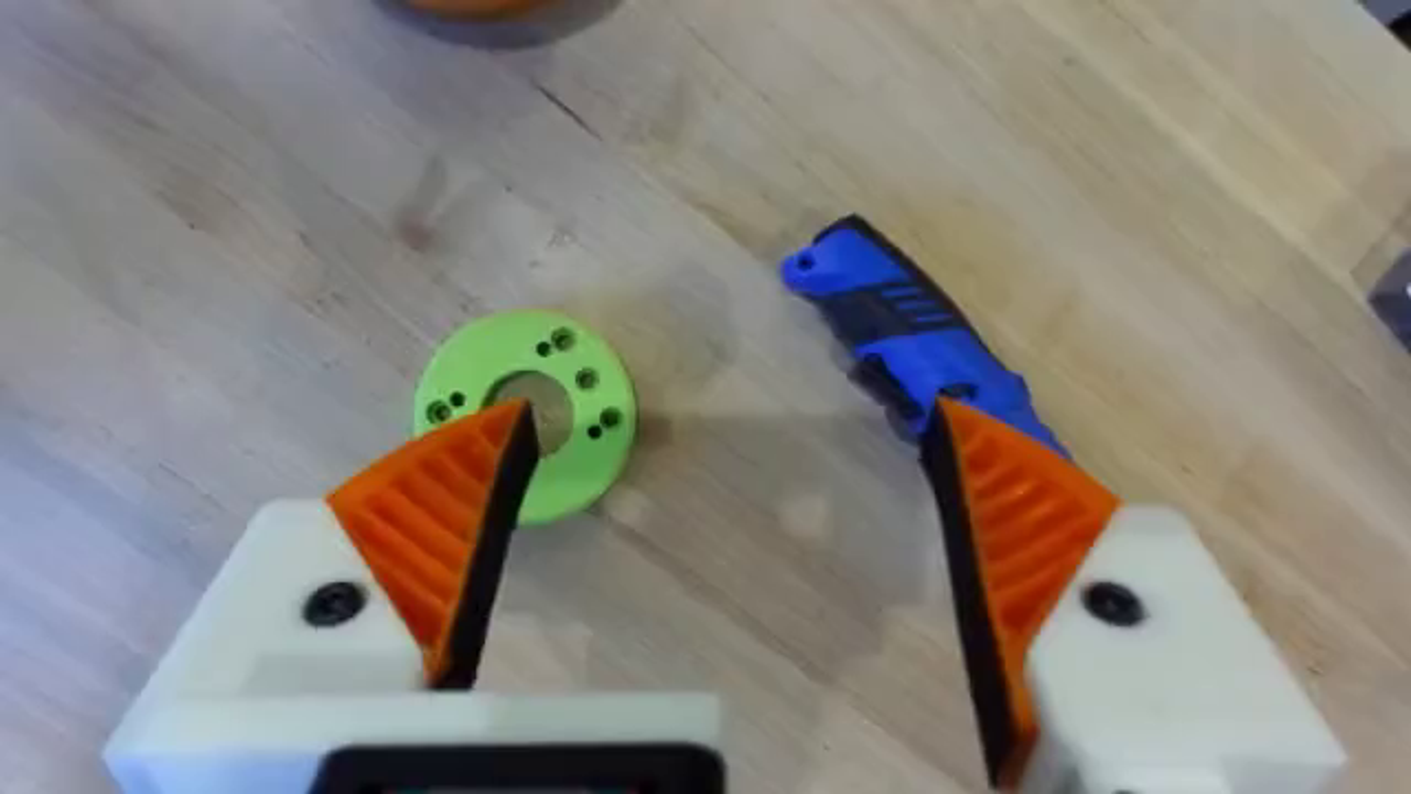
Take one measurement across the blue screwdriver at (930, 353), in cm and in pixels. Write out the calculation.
Actual size: about 5.3 cm
Edges: (880, 401), (967, 320)
Size in the image = sqrt((967 - 880)^2 + (401 - 320)^2) = 119 px
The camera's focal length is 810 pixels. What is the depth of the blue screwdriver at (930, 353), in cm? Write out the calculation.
Distance = focal length * actual size / size in the image = 810 * 5.3 / 119 = 36.1 cm
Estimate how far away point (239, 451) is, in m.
0.330
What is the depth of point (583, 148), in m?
0.359
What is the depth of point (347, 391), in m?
0.338
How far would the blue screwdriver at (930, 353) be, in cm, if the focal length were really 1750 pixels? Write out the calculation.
Distance = focal length * actual size / size in the image = 1750 * 5.3 / 119 = 77.9 cm
